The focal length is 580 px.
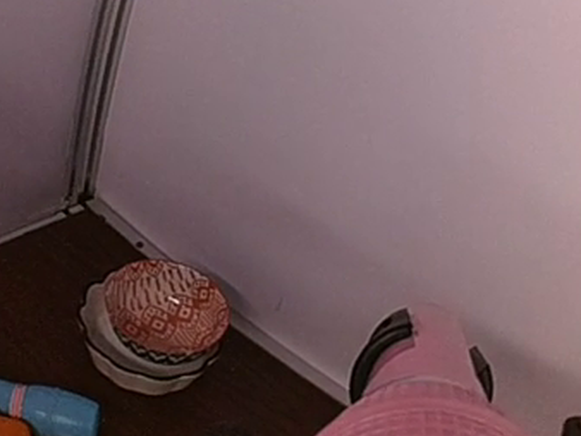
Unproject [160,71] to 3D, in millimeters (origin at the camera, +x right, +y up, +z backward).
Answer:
(-145, 156, -617)

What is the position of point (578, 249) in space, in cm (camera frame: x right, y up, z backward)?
(23.4, -3.1, -43.9)

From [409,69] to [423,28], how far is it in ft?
0.121

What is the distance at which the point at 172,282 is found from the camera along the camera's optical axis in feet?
1.890

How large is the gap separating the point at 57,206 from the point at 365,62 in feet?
1.468

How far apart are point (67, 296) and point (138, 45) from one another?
11.09 inches

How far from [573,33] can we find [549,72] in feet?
0.120

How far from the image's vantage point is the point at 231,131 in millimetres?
589

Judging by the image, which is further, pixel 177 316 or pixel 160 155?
pixel 160 155

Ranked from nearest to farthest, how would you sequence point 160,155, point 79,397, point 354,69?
point 79,397, point 354,69, point 160,155

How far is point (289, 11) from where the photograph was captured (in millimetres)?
508

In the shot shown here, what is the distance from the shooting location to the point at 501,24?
0.413 m

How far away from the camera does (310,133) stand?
53.9 cm

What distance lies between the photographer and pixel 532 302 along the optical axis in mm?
477

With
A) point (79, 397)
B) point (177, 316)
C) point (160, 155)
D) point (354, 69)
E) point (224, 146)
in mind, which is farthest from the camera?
point (160, 155)

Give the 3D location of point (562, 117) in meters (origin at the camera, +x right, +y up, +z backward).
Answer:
(0.210, 0.075, -0.411)

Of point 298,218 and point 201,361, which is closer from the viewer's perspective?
point 201,361

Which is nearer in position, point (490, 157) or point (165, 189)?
point (490, 157)

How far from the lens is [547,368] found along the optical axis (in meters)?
0.489

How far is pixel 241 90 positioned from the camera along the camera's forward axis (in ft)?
1.857

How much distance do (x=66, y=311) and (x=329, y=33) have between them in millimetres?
375

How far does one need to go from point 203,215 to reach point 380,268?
21.3 cm

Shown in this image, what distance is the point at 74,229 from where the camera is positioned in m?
0.664
